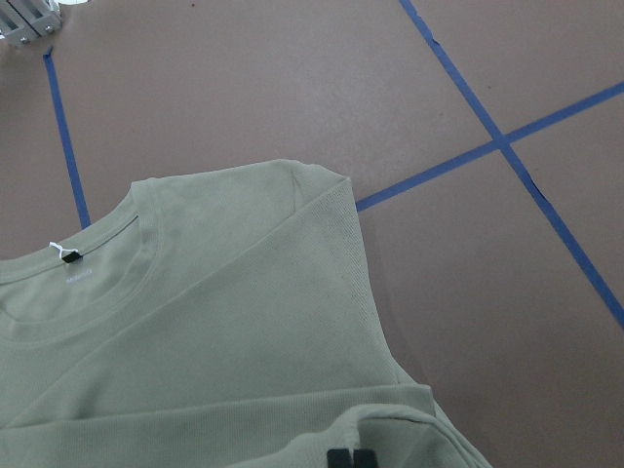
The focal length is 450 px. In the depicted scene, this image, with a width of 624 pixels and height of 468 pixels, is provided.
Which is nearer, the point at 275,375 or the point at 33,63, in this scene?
the point at 275,375

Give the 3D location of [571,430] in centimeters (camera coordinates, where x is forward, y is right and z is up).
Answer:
(32.8, 18.9, -14.5)

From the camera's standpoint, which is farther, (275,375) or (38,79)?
(38,79)

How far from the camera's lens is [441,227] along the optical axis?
396 millimetres

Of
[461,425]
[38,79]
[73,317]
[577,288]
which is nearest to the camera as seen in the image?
[461,425]

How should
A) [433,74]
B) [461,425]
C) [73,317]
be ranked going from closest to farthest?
[461,425] < [73,317] < [433,74]

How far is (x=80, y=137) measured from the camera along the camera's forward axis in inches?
19.33

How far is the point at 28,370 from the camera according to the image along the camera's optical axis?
401 millimetres

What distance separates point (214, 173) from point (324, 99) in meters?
0.135

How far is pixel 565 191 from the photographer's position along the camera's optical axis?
39.0 cm

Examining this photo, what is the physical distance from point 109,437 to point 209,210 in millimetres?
213

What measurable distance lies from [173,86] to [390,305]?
1.097 feet

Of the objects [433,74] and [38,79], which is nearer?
[433,74]

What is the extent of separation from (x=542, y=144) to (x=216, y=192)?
1.006 ft

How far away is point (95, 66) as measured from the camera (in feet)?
1.722

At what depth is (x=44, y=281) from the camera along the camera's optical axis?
431 millimetres

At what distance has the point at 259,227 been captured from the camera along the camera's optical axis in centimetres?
42.0

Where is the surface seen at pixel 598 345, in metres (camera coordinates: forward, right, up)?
(0.345, 0.218, -0.087)

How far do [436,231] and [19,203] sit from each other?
42.5cm

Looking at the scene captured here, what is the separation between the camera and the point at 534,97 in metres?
0.426

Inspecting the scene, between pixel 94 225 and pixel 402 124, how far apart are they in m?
0.319

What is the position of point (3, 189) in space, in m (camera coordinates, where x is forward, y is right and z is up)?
(0.482, -0.332, 0.046)

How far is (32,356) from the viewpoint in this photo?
406 millimetres
